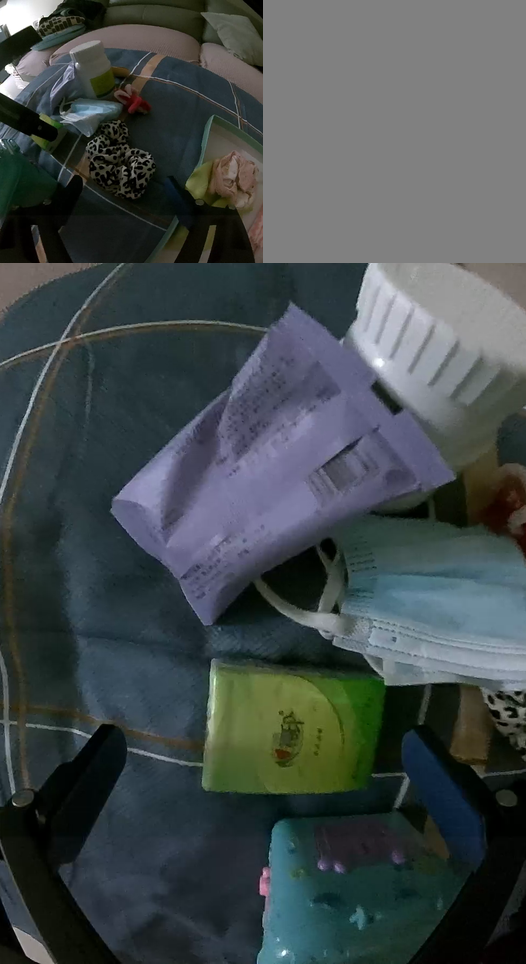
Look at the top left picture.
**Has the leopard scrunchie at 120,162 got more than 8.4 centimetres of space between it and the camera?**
yes

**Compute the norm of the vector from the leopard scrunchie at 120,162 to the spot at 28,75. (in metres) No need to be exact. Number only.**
1.23

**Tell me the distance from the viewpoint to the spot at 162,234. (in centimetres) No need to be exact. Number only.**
10

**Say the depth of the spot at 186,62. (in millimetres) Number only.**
269

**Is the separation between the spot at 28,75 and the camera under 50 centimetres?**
no

